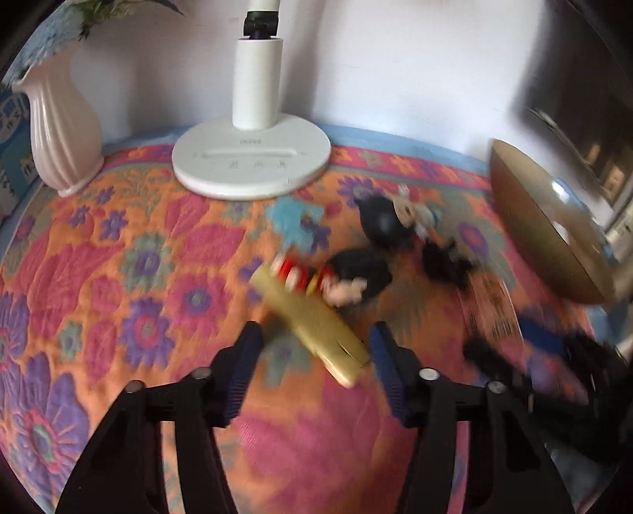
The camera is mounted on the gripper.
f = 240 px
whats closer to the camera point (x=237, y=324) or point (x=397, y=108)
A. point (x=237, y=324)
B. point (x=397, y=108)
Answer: A
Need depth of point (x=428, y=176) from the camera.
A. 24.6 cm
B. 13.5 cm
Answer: A
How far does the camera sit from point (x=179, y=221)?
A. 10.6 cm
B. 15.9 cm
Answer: B
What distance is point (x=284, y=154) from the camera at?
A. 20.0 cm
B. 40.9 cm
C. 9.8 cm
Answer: A
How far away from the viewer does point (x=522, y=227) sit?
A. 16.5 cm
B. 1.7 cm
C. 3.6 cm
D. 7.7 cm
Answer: A
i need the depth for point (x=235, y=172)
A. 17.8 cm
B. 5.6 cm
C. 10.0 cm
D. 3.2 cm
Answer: A
